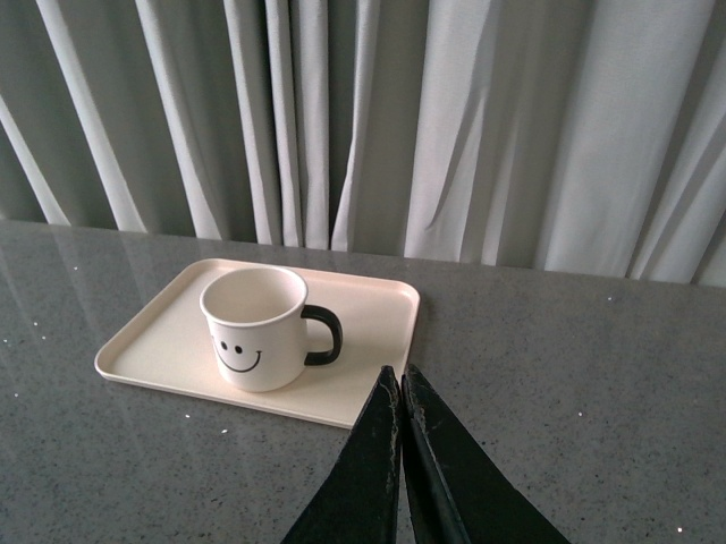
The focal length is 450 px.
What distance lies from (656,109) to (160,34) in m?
0.54

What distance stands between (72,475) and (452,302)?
0.41 meters

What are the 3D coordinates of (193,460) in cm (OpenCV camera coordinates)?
(-13.6, 14.7, 35.9)

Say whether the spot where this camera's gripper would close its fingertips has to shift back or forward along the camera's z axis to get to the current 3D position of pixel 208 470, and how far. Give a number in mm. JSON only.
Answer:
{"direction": "forward", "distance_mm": 251}

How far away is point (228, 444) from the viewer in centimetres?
37.3

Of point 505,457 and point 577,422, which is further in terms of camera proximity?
point 577,422

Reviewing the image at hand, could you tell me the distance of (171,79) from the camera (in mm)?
540

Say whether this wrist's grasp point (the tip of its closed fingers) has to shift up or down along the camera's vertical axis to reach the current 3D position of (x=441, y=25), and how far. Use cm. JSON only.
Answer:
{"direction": "up", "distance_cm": 27.2}

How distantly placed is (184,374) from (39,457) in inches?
5.02

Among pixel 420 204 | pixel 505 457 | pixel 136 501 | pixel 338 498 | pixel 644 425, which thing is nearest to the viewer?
pixel 338 498

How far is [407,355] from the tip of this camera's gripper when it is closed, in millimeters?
362

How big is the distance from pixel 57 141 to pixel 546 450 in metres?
0.76

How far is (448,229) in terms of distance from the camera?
585mm

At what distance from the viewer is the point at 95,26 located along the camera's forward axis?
55.0 centimetres

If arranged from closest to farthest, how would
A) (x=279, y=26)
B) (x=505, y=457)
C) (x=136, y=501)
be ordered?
(x=136, y=501), (x=505, y=457), (x=279, y=26)

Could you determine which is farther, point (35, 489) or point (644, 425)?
point (644, 425)

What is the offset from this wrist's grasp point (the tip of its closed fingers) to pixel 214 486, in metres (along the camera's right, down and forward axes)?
(-0.120, 0.136, 0.240)

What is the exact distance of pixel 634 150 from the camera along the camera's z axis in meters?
0.48

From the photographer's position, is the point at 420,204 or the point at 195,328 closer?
the point at 195,328

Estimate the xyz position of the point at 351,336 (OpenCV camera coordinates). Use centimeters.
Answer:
(-1.3, 6.4, 49.0)

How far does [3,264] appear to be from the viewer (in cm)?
62.0

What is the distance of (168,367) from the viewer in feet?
1.47

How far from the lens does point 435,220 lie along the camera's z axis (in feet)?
1.90

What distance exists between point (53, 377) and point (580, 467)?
48.4cm

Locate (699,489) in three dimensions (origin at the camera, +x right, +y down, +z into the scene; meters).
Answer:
(0.253, 0.160, 0.337)

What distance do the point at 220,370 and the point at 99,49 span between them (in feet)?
1.46

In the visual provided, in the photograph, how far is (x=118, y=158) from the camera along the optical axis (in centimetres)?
62.5
